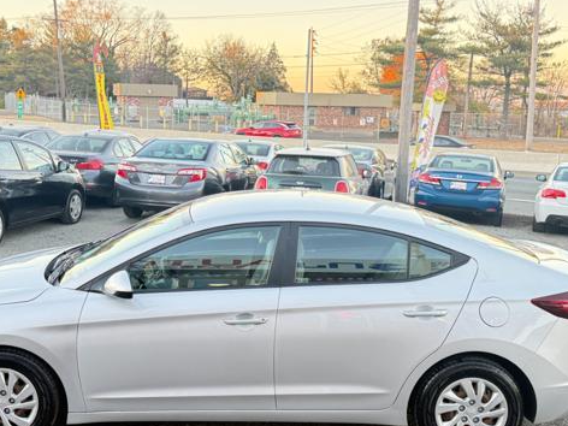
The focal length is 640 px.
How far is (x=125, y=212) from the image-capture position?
1165 centimetres

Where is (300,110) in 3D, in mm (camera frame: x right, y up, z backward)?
(1514, 9745, -60467)

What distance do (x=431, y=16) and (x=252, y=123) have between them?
23.0 m

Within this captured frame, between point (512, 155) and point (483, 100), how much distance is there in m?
40.3

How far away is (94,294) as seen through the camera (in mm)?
3519

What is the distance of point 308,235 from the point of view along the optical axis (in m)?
3.70

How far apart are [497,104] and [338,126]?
22413 mm

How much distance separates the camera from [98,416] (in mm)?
3529

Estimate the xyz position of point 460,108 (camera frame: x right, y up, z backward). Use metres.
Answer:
(18.60, 11.02, -68.61)

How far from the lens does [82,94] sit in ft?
257

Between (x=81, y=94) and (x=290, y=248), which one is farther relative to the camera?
(x=81, y=94)

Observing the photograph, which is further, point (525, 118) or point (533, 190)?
point (525, 118)

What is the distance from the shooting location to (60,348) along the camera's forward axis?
343 cm

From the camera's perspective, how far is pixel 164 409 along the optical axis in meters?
3.55

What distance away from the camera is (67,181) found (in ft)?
35.3

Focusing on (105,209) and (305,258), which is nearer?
(305,258)

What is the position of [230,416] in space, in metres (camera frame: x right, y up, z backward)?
(-0.30, -1.16, -3.60)

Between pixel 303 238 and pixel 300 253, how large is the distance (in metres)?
0.09

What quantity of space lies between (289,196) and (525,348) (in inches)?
66.0

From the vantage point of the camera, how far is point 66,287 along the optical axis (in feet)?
11.8

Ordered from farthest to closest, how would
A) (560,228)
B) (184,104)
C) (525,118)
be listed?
(184,104) > (525,118) > (560,228)

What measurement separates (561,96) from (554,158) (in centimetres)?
4219

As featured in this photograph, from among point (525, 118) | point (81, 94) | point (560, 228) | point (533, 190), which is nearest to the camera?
point (560, 228)
